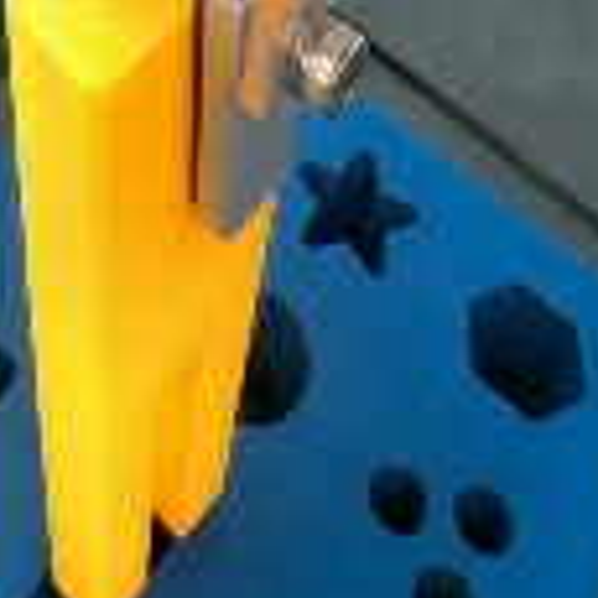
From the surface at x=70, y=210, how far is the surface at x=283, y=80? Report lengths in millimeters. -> 37 millimeters
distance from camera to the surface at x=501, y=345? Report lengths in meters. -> 0.33 meters
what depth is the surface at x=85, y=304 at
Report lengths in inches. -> 5 inches
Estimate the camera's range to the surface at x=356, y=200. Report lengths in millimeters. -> 332 millimeters
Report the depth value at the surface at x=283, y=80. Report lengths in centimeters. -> 12 centimeters
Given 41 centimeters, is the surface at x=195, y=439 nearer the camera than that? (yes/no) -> Yes
